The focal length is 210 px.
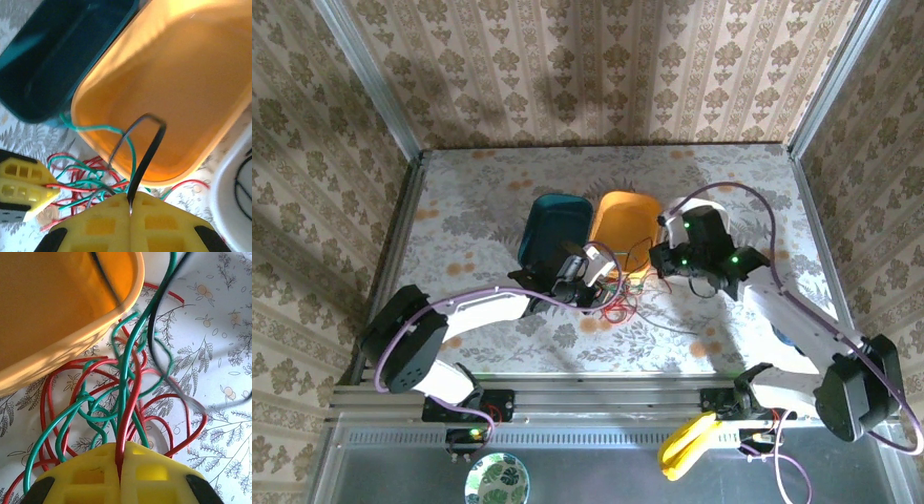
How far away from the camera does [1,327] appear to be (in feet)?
0.517

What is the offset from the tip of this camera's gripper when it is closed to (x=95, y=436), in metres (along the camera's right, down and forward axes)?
(-0.021, 0.011, 0.063)

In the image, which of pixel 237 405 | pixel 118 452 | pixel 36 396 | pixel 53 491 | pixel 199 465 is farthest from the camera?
pixel 237 405

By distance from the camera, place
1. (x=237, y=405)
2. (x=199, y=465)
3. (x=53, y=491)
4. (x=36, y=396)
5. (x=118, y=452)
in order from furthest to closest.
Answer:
(x=237, y=405) → (x=199, y=465) → (x=36, y=396) → (x=118, y=452) → (x=53, y=491)

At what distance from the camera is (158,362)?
0.188m

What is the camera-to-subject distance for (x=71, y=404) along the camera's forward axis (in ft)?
0.486

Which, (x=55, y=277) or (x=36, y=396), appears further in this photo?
(x=55, y=277)

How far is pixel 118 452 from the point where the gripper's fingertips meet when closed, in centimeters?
1.8

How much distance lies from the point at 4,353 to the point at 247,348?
9.23 inches

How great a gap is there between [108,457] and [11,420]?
0.336ft

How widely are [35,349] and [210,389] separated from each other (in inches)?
6.30

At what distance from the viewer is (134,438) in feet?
0.541

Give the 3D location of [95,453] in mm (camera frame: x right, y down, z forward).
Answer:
(-12, 30, 79)

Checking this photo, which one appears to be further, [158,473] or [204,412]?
[204,412]

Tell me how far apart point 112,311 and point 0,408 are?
0.351ft

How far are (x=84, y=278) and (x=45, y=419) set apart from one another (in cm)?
13.0

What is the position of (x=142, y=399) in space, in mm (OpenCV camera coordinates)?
(14, 19, 176)

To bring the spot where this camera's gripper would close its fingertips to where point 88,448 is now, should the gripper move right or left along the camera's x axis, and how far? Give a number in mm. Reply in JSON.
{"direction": "left", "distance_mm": 26}

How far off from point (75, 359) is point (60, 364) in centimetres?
2.4

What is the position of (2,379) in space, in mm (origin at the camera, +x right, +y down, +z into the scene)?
(-56, 1, 90)

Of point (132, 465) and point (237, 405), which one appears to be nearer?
point (132, 465)

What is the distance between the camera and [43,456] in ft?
0.469

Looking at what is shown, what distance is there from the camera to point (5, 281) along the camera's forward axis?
6.64 inches

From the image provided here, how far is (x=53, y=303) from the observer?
17.5 centimetres

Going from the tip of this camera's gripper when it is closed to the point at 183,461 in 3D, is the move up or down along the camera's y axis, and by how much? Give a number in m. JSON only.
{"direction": "down", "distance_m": 0.035}

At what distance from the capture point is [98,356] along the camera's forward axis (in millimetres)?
176

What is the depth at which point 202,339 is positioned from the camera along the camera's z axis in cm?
21.1
